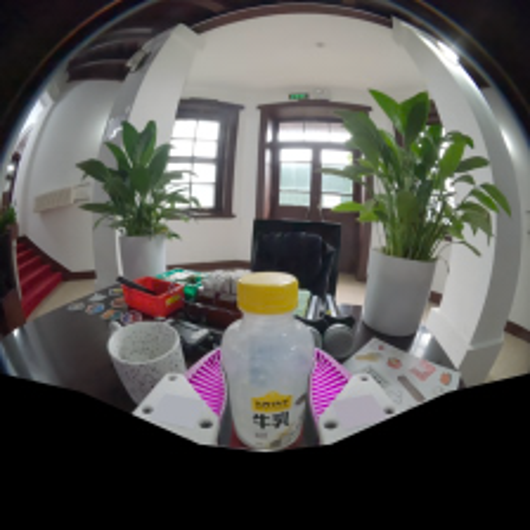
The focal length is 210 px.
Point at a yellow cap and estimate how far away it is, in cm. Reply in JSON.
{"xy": [261, 294], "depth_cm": 9.8}
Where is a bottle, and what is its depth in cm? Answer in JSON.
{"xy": [268, 356], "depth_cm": 9.5}
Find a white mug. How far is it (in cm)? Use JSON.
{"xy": [140, 353], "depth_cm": 22.4}
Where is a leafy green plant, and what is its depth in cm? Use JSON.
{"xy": [417, 211], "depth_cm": 28.8}
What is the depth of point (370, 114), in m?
2.37
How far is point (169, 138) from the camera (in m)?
1.33
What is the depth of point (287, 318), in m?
0.11
